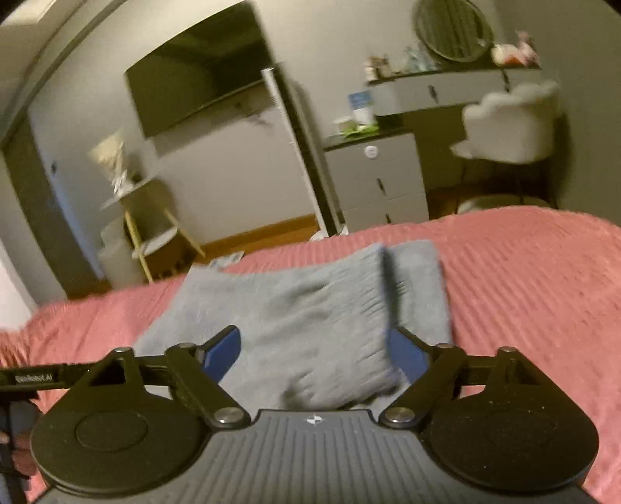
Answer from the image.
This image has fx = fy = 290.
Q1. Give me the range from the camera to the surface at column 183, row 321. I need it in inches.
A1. 11.8 inches

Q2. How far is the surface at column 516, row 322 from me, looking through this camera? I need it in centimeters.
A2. 22.7 centimeters

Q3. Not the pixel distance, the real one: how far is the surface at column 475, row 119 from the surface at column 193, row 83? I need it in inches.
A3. 59.5 inches

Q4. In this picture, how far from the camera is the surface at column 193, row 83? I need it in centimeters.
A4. 134.9 centimeters

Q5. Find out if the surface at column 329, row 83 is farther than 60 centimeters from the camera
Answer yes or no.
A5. yes

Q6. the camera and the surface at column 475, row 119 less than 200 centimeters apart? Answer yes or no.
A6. yes

